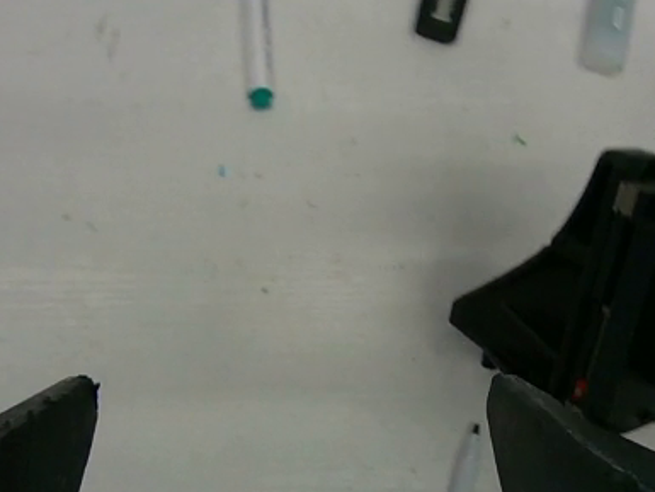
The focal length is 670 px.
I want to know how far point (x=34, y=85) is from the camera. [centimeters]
The camera is 33.4 centimeters from point (x=34, y=85).
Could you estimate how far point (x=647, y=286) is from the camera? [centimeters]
Roughly 20.0 centimeters from the viewpoint.
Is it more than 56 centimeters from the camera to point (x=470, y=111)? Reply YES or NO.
NO
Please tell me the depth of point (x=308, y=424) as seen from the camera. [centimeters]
I'd estimate 31.8 centimeters.
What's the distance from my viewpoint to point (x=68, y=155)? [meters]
I'd estimate 0.329 meters.
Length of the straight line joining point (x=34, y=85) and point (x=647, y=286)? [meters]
Best guess: 0.292 meters.
